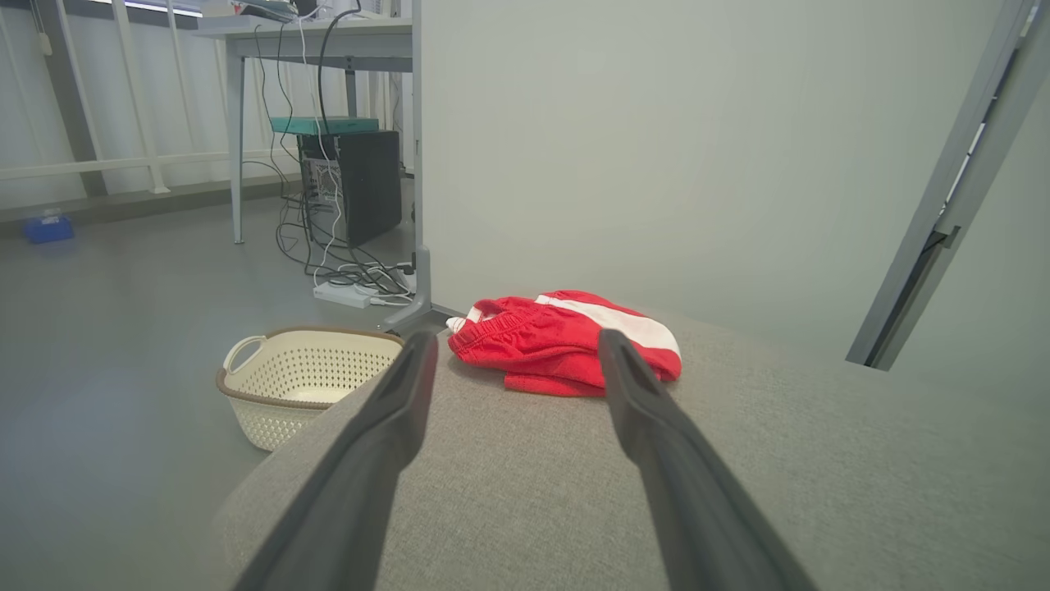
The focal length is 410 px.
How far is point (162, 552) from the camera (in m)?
0.490
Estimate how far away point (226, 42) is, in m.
1.155
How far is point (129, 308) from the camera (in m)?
1.056
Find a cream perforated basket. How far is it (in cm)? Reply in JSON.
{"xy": [308, 366], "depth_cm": 85.9}
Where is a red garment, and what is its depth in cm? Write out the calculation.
Location: (519, 335)
Opposite edges: (449, 343), (676, 343)
Apparent size = 676 - 449 = 227 px
Physical size ≈ 20.7 cm
Distance from the camera = focal length × physical size / apparent size = 410 × 20.7 / 227 = 37.4 cm
